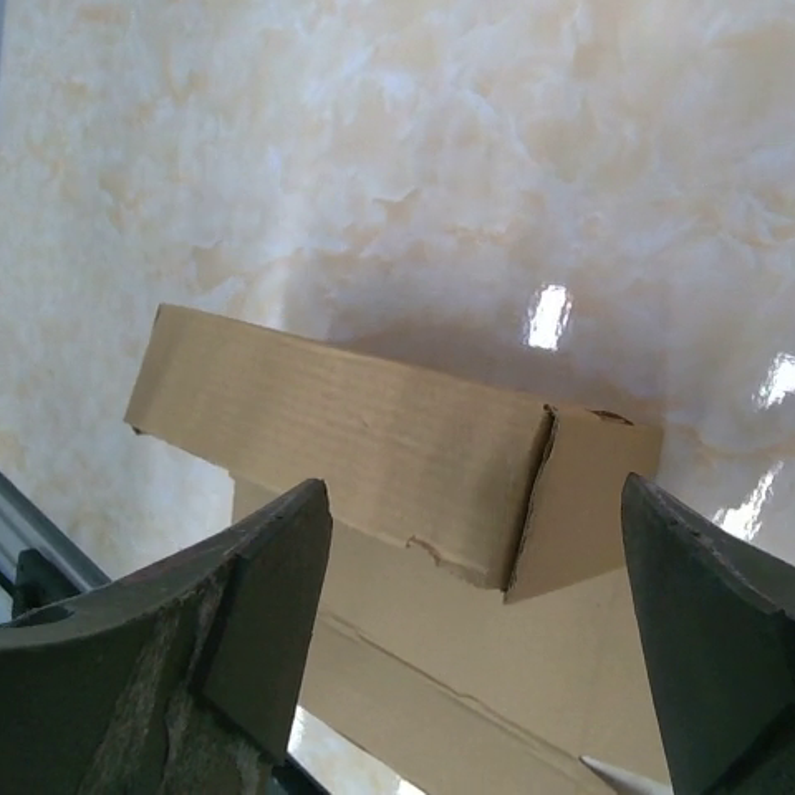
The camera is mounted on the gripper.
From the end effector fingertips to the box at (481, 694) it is eighteen centimetres.
